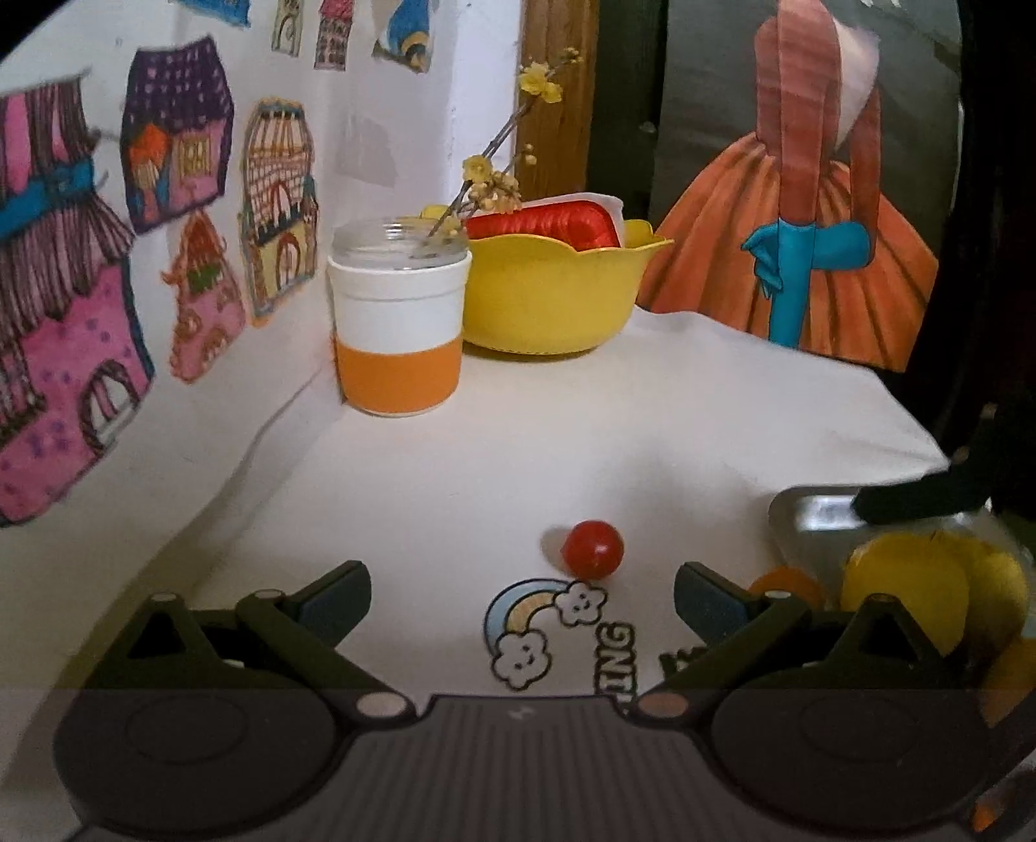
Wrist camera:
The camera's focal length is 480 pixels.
Question: Quick one: in the image, is the small orange at (785,577) down or up from the yellow bowl at (537,296)?
Answer: Down

Question: To reach the cherry tomato at (595,548), does the small orange at (785,577) need to go left or right, judging by the image?
Answer: Left

Question: Up or down in the image: which way must the cherry tomato at (595,548) move to reach the yellow bowl at (537,296)?
Answer: Up

Question: Going from the yellow bowl at (537,296) to the metal tray at (814,524), what are the camera-frame left/right, up/down and forward/back distances?
Answer: Right 14.1 cm, down 13.8 cm and back 8.9 cm

Question: Is the width of the cherry tomato at (595,548) greater than 6 cm?
Answer: No

Question: With respect to the small orange at (785,577), where is the yellow bowl at (537,296) in depth from the camera: farther or closer?
Answer: Farther

